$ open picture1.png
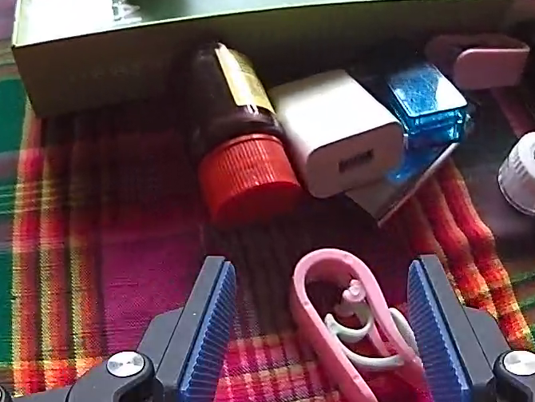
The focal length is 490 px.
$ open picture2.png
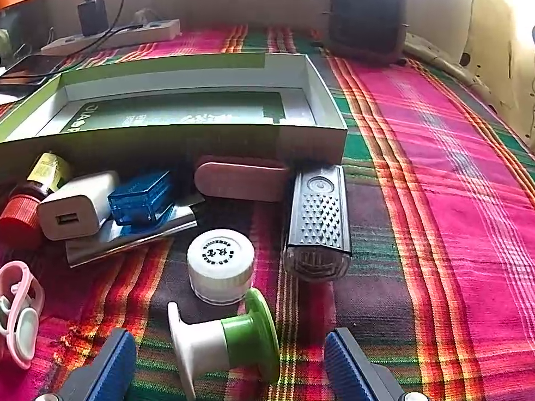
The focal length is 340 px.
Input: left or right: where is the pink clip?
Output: Left.
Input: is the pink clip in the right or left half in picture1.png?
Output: Right.
